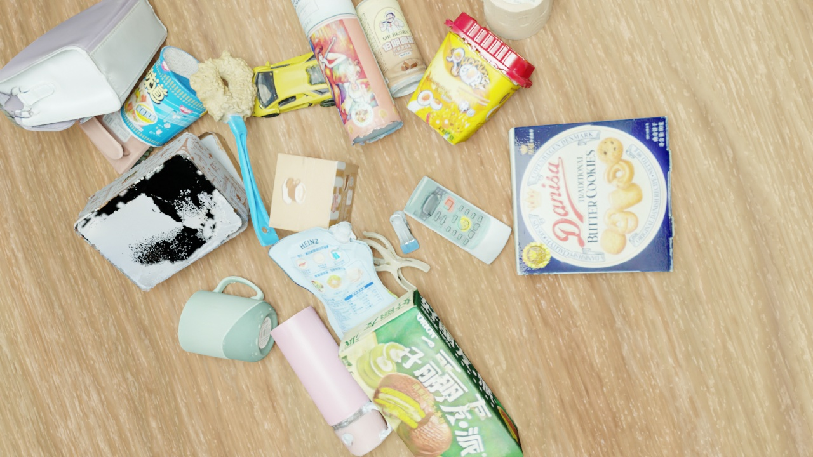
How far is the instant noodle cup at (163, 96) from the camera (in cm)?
77.7
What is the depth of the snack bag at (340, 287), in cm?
72.0
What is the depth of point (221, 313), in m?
0.742
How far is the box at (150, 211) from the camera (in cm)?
78.4
